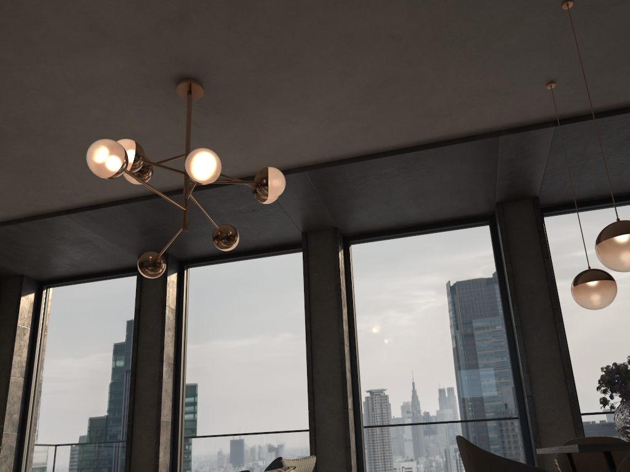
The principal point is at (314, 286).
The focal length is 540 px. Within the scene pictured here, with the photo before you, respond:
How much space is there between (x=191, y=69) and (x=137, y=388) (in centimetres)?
349

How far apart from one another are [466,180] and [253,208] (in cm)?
191

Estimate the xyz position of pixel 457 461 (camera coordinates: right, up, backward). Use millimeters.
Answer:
(1268, -1570, -4838)

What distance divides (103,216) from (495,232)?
12.3ft

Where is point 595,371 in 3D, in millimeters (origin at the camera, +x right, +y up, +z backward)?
(2449, -750, -4748)

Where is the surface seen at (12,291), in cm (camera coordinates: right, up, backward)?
(-359, -7, -645)

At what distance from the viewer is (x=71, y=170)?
4.36 m

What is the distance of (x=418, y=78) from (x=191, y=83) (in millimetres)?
1441

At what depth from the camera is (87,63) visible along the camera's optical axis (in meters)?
3.23

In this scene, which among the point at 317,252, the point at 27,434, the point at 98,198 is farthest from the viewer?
the point at 27,434

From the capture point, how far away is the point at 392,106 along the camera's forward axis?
3.74 m

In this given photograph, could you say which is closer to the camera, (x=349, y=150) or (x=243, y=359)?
(x=349, y=150)

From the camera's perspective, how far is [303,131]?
398cm

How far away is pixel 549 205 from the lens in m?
5.23

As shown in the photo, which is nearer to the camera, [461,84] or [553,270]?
[461,84]

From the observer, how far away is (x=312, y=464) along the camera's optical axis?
2781 mm

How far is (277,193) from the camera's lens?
3.28 meters

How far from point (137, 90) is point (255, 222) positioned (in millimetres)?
2016

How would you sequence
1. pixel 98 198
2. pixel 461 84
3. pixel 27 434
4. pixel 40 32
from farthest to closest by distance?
1. pixel 27 434
2. pixel 98 198
3. pixel 461 84
4. pixel 40 32

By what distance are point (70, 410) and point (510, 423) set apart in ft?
15.2

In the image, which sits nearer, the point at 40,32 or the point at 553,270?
the point at 40,32

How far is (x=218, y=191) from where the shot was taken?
4.69 metres

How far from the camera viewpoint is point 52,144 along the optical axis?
400 cm
